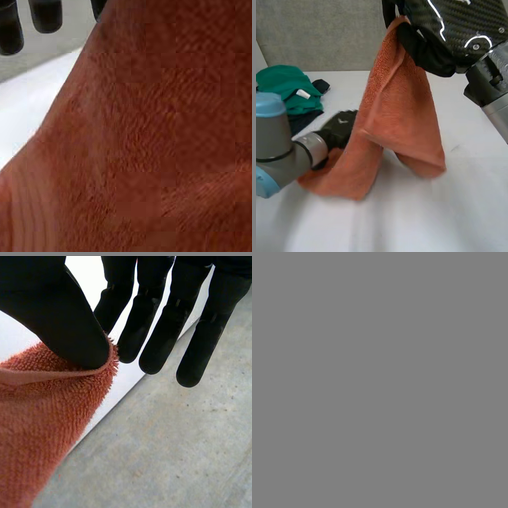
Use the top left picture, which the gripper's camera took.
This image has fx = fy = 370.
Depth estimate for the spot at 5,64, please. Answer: Roughly 0.675 m
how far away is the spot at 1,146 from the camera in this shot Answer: Roughly 0.354 m
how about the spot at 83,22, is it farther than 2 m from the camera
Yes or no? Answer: No
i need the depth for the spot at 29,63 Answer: Roughly 0.712 m
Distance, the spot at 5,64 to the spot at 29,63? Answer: Roughly 0.051 m
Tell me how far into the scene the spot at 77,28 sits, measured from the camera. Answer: Roughly 0.790 m
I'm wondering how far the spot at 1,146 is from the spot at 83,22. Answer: Roughly 0.506 m
